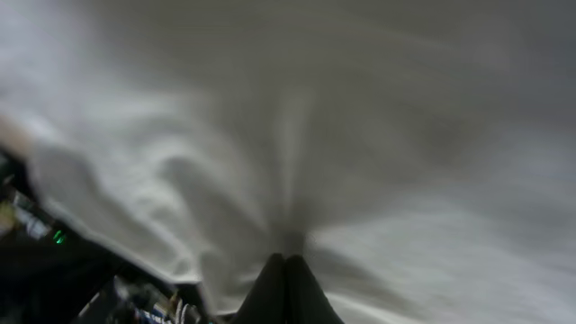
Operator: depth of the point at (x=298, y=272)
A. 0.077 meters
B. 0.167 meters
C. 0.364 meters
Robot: A
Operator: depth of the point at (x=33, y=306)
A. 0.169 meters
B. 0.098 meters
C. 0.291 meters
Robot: A
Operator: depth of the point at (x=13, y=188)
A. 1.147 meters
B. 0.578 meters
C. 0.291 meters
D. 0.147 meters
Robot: C
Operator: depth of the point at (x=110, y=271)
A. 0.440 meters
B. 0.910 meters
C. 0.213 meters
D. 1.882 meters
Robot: C
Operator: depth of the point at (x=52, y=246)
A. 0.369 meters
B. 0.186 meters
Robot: B
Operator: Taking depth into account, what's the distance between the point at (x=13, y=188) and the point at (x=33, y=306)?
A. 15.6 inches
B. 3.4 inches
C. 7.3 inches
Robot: C
